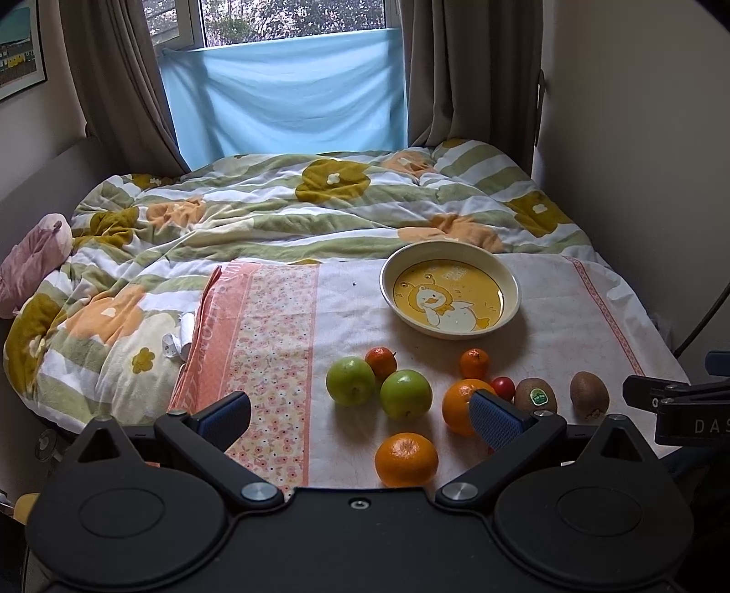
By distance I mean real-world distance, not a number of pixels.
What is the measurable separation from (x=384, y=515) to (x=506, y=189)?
1.252 m

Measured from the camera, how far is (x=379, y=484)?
309mm

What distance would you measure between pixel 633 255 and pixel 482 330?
868mm

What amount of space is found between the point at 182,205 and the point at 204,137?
63.8 centimetres

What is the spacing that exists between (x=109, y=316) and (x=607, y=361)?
108.3cm

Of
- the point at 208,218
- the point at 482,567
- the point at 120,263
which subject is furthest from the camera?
the point at 208,218

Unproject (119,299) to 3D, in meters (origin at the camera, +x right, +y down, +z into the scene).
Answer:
(-0.688, -0.047, 0.796)

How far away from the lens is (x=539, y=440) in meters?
0.079

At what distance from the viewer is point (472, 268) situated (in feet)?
1.692

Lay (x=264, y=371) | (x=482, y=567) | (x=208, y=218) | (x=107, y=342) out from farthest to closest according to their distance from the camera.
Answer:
1. (x=208, y=218)
2. (x=107, y=342)
3. (x=264, y=371)
4. (x=482, y=567)

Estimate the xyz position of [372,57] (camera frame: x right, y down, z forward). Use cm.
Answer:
(5.6, -119.0, 123.0)

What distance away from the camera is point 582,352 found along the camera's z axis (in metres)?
0.399

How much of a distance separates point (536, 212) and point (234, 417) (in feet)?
3.602

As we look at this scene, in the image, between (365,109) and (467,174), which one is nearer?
(467,174)

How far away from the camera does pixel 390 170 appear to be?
1050mm

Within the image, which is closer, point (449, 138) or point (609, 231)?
point (609, 231)

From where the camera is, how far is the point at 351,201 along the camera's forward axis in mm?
1013

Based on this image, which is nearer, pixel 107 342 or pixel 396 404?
pixel 396 404

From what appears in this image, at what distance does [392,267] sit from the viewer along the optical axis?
0.499 m

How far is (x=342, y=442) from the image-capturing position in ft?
1.123

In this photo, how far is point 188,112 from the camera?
1.320 metres

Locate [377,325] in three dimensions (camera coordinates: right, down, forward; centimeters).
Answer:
(2.3, 1.2, 45.5)

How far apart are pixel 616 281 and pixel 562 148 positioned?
0.998 meters
